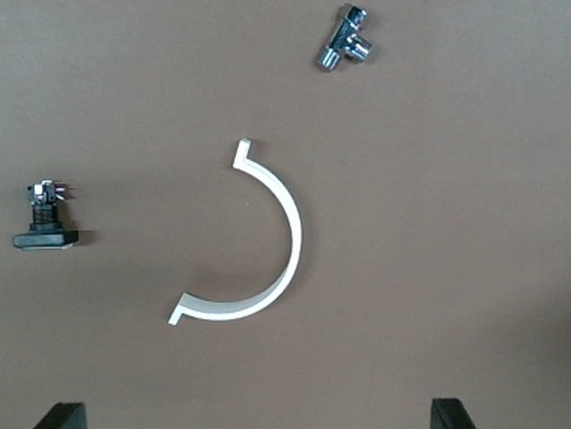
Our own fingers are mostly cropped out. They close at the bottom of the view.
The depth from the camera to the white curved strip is 22.5 inches.
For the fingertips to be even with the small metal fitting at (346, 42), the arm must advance 14.4 inches.
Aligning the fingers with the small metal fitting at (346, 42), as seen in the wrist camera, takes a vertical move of 6.4 inches up.
